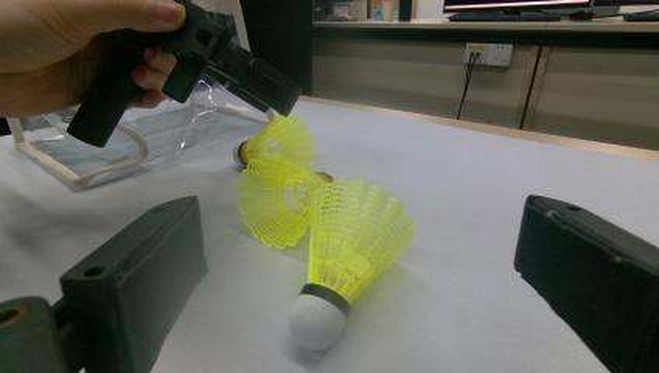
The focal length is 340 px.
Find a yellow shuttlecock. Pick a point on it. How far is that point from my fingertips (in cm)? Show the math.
Where the fingertips would meet: at (355, 211), depth ≈ 11.2 cm
Yellow shuttlecock: at (362, 229), depth ≈ 17.8 cm
Forward = object depth - fingertip depth = 17.8 - 11.2 = 6.6 cm
Right of the fingertips ≈ 0.9 cm
Down from the fingertips ≈ 1.4 cm
Total distance = sqrt(forward^2 + right^2 + down^2) = sqrt(6.6^2 + 0.9^2 + 1.4^2) = 6.8 cm
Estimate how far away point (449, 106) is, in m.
1.523
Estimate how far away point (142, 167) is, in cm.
35.2
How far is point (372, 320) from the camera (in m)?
0.175
